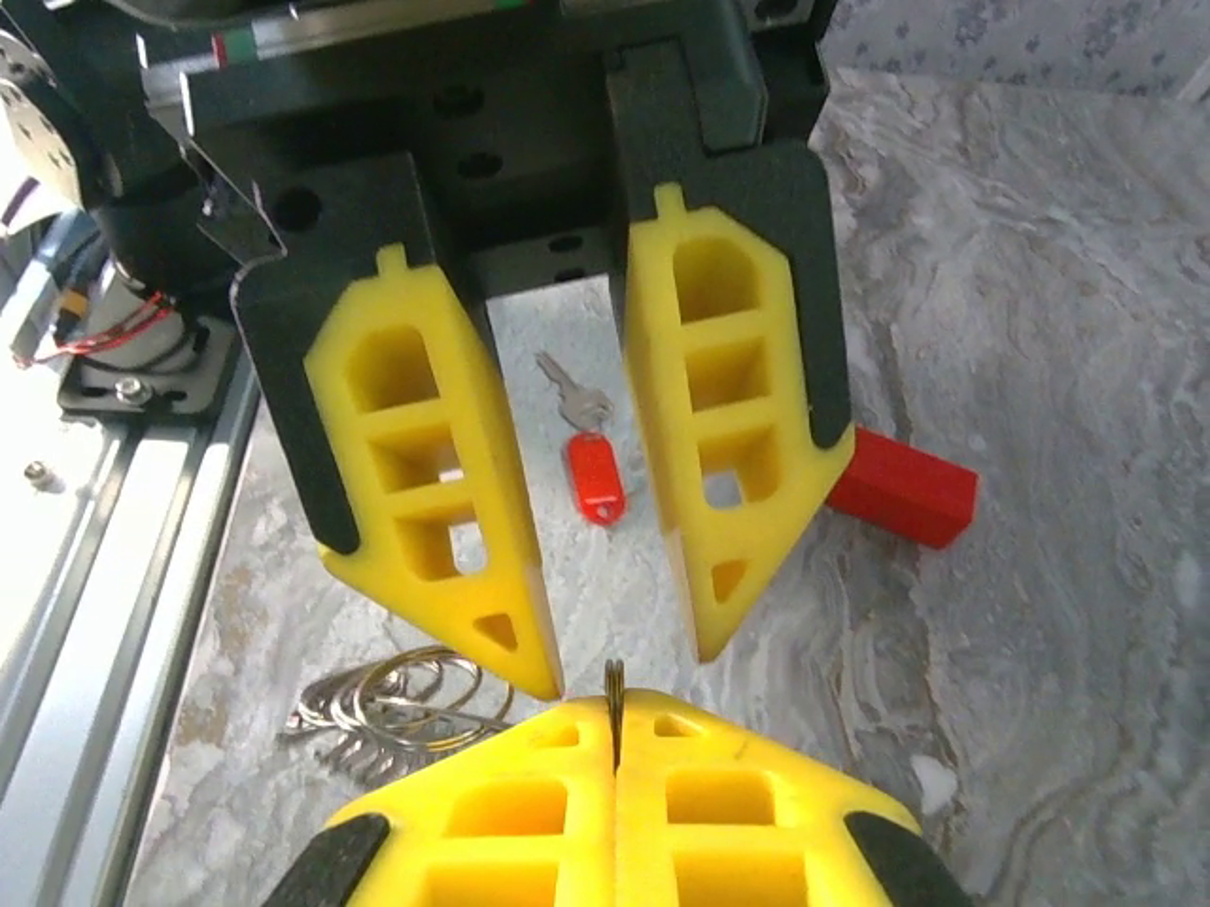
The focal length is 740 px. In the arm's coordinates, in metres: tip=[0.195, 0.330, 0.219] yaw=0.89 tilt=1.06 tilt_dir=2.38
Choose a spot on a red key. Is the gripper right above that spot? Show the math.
Red key: at (598, 492)
Going straight down, the gripper lands at: (532, 885)
Gap right in the picture ≈ 0.022 m
Gap up in the picture ≈ 0.156 m
Picture right, in the arm's axes = (cos(yaw), sin(yaw)) = (cos(0.89), sin(0.89)) = (0.629, 0.777)
Picture up, in the arm's axes = (-sin(yaw), cos(yaw)) = (-0.777, 0.629)
Move = gap right × picture right + gap up × picture up = 0.022 × (0.629, 0.777) + 0.156 × (-0.777, 0.629) = (-0.107, 0.115) m
Goal = tip + move = (0.195, 0.330) + (-0.107, 0.115) = (0.088, 0.445) m
Distance to move = √((-0.107)² + 0.115²) = 0.157 m
Lined up (within 0.02 m)? 0.157 ≥ 0.02, so no
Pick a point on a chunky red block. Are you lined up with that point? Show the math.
Chunky red block: at (897, 486)
Going straight down, the gripper lands at: (532, 885)
Gap right in the picture ≈ 0.153 m
Gap up in the picture ≈ 0.152 m
Picture right, in the arm's axes = (cos(yaw), sin(yaw)) = (cos(0.89), sin(0.89)) = (0.629, 0.777)
Picture up, in the arm's axes = (-sin(yaw), cos(yaw)) = (-0.777, 0.629)
Move = gap right × picture right + gap up × picture up = 0.153 × (0.629, 0.777) + 0.152 × (-0.777, 0.629) = (-0.022, 0.214) m
Goal = tip + move = (0.195, 0.330) + (-0.022, 0.214) = (0.173, 0.544) m
Distance to move = √((-0.022)² + 0.214²) = 0.215 m
Lined up (within 0.02 m)? 0.215 ≥ 0.02, so no
